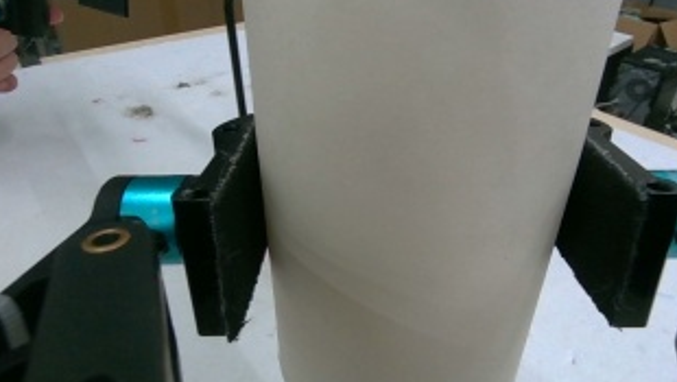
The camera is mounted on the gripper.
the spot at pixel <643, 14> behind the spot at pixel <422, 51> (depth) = 96.1 inches.
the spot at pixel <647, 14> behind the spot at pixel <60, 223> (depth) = 86.0 inches.
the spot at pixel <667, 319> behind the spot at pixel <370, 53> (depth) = 7.3 inches.
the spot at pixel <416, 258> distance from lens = 2.9 inches.
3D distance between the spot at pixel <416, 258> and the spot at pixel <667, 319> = 9.7 inches.
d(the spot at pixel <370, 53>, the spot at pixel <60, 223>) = 12.2 inches.
